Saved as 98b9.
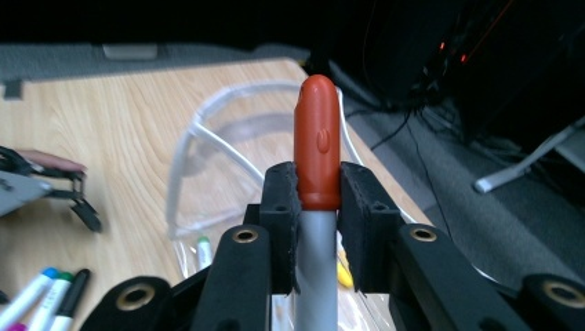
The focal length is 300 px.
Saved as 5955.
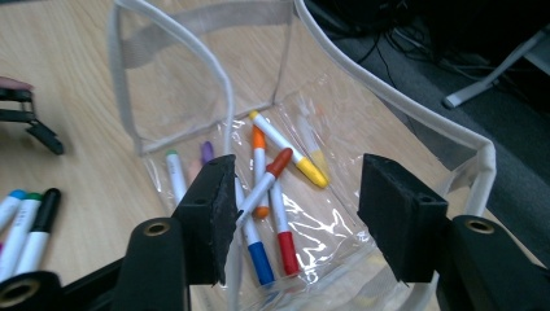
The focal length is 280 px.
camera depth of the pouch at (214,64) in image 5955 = 0.17 m
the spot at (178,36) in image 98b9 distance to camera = 1.52 m
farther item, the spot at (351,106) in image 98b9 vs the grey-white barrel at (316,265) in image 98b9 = the spot at (351,106) in image 98b9
